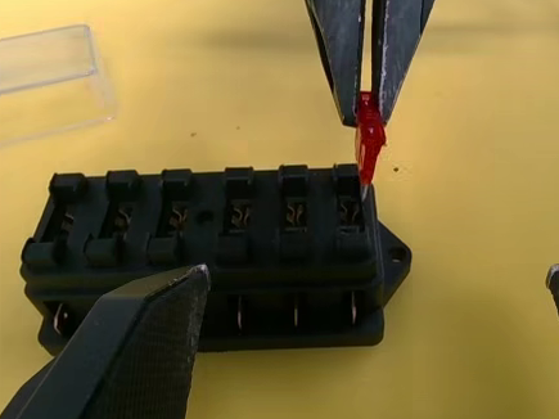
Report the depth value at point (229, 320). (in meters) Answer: About 0.131 meters.
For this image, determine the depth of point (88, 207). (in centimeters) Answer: It's roughly 14.1 centimeters from the lens.
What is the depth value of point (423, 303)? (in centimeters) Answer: I'd say 13.9 centimeters.
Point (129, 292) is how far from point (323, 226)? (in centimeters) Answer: approx 5.9 centimeters
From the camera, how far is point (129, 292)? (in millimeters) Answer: 80 millimeters or so.
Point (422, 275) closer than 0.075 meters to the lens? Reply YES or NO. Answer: NO
